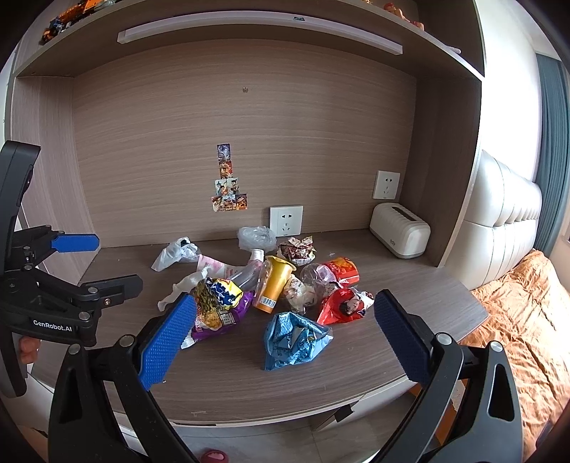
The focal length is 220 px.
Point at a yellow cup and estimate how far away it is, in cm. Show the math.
Position in the image: (276, 272)
Endpoints: (258, 308), (282, 259)
Span in pixels = sqrt((282 - 258)^2 + (308 - 259)^2) = 55 px
Real span ≈ 8.9 cm
Distance = focal length * real span / span in pixels = 220 * 8.9 / 55 = 35.6 cm
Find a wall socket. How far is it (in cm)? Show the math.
Position in the image: (285, 219)
Endpoints: (269, 221), (301, 220)
Span in pixels = sqrt((301 - 269)^2 + (221 - 220)^2) = 32 px
Real span ≈ 8.3 cm
Distance = focal length * real span / span in pixels = 220 * 8.3 / 32 = 57.1 cm
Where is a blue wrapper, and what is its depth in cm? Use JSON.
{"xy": [294, 339], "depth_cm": 25.5}
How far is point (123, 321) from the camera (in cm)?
29.4
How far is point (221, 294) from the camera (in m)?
0.297
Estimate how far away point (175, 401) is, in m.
0.199
